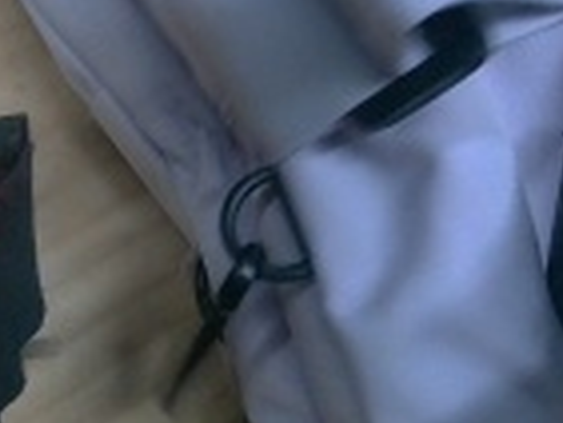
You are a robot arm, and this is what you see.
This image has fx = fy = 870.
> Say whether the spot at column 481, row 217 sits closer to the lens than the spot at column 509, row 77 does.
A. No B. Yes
B.
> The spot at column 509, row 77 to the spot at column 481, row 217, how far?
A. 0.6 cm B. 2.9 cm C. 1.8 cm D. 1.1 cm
B.
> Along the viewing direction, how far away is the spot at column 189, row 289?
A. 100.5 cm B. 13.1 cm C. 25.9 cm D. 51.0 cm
B.
